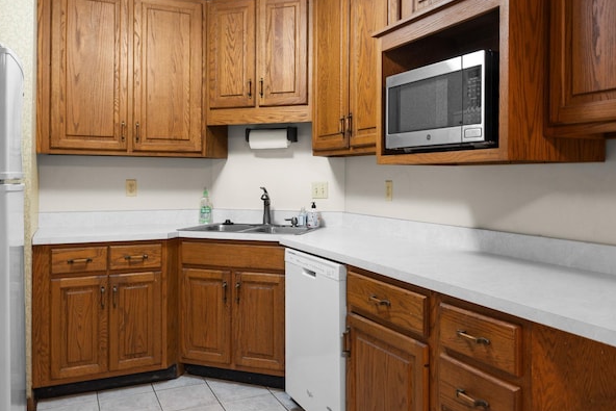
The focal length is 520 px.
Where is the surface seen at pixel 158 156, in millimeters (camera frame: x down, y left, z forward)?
(-306, 936, 3233)

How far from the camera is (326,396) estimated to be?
7.42ft

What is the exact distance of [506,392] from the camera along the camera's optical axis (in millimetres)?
1345

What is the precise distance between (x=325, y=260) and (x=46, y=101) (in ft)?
6.11

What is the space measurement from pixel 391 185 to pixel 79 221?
1953 millimetres

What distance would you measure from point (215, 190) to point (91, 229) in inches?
34.1

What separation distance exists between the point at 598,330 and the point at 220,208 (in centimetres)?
274

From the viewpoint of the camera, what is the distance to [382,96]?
2.24 m

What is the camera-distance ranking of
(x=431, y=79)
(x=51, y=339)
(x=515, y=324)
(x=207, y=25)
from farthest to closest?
(x=207, y=25) → (x=51, y=339) → (x=431, y=79) → (x=515, y=324)

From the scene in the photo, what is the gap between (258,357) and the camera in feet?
9.40

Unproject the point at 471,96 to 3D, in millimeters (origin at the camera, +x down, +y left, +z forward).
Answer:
(-362, -543, 1729)

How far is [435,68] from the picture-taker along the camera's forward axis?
1.90 meters

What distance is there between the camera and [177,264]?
300 cm

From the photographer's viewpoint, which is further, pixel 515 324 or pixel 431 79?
pixel 431 79

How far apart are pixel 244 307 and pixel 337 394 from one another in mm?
893

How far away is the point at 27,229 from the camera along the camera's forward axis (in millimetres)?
2596

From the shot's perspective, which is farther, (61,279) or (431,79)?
(61,279)

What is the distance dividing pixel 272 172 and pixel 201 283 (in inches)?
35.6

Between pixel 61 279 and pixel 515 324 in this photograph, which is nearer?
pixel 515 324

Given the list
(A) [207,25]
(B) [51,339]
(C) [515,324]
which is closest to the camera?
(C) [515,324]

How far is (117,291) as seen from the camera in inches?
111

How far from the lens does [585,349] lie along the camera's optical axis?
126cm

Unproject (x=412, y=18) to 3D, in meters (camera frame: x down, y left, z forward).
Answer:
(-0.72, -0.40, 2.02)
